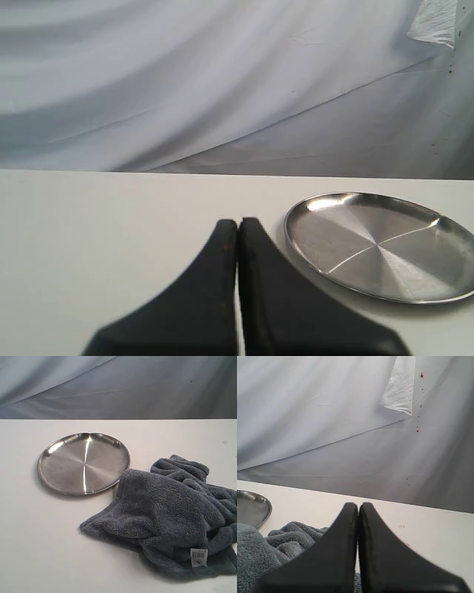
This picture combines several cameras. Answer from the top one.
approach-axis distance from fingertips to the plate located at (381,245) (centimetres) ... 30.0
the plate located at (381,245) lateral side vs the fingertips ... right
